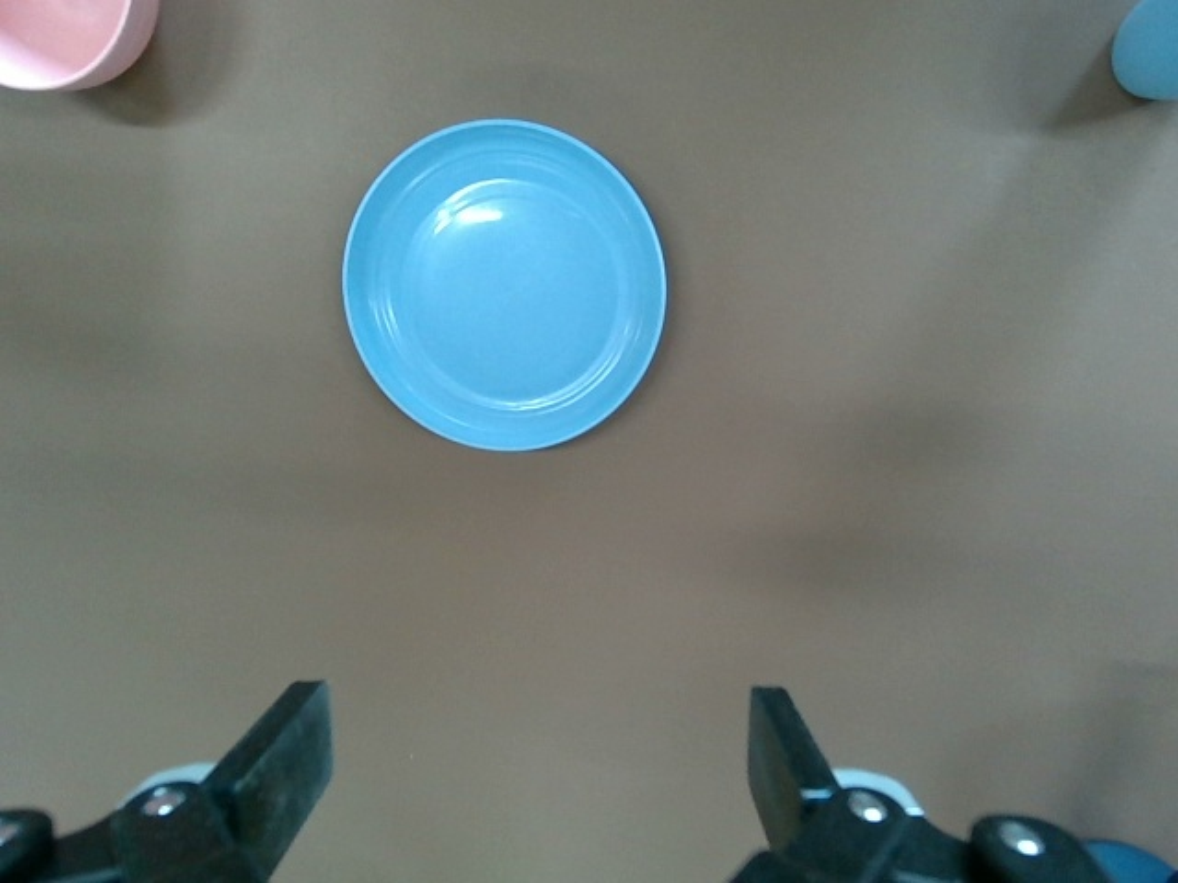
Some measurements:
Operator: In the picture, is the pink bowl @ (59,45) further left or further right than the blue plate @ (505,275)?
Options: left | right
Robot: left
Operator: On the screen, to get to the pink bowl @ (59,45), which vertical direction does the blue plate @ (505,275) need to take?
Options: down | up
Robot: up
Operator: Is the blue plate @ (505,275) narrow enough to fit in the gripper, which opens to 340 millimetres?
Options: No | Yes
Robot: Yes
